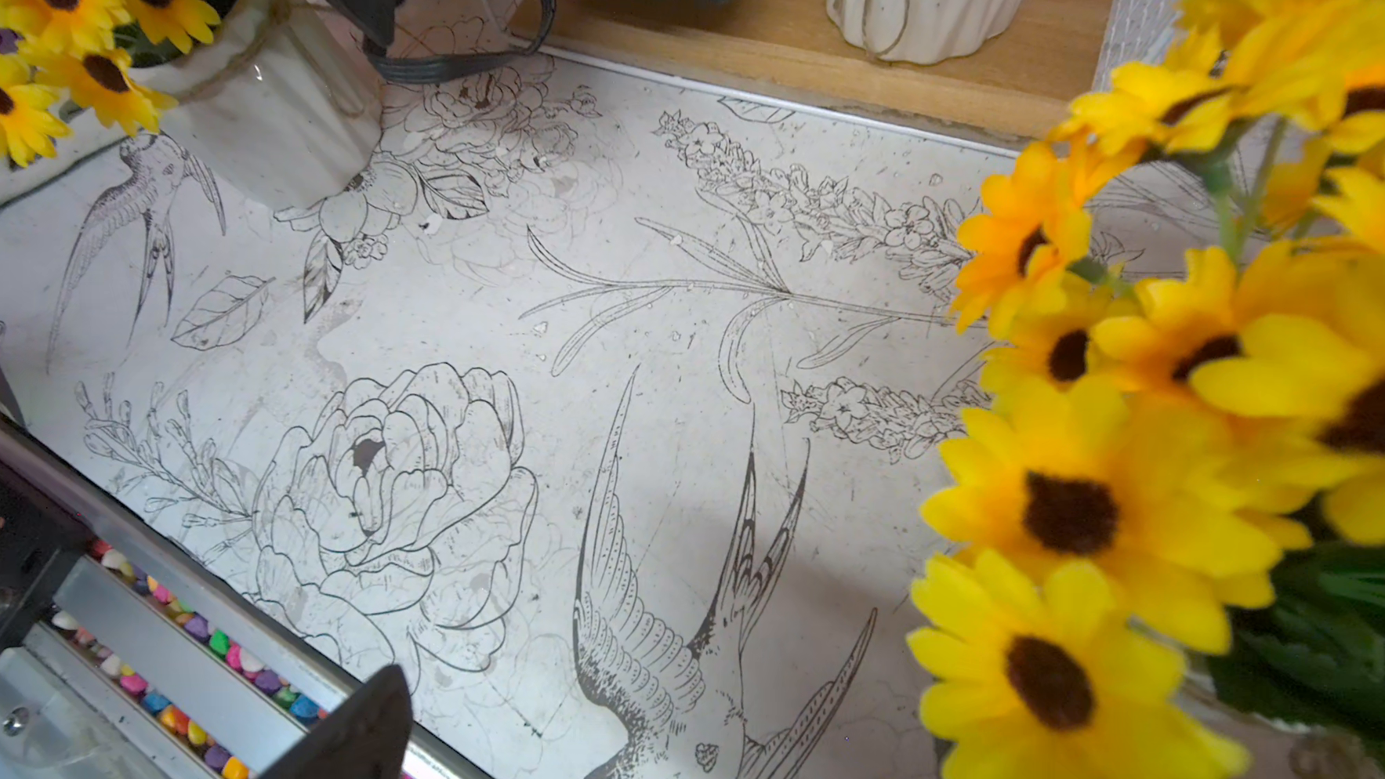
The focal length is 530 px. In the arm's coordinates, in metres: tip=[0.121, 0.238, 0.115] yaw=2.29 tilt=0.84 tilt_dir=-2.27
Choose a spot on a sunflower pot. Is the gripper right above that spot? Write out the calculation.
Sunflower pot: pixel (919, 14)
Spot straight below the gripper: (721, 652)
Gap right in the image ≈ 0.096 m
Gap up in the image ≈ 0.237 m
Image right, in the arm's axes = (cos(yaw), sin(yaw)) = (cos(2.29), sin(2.29)) = (-0.659, 0.752)
Image up, in the arm's axes = (-sin(yaw), cos(yaw)) = (-0.752, -0.659)
Move = gap right · image right + gap up · image up = 0.096 · (-0.659, 0.752) + 0.237 · (-0.752, -0.659) = (-0.241, -0.084) m
New position = tip + move = (0.121, 0.238) + (-0.241, -0.084) = (-0.120, 0.154) m
Distance to move = √((-0.241)² + (-0.084)²) = 0.255 m
Lined up (within 0.02 m)? 0.255 ≥ 0.02, so no
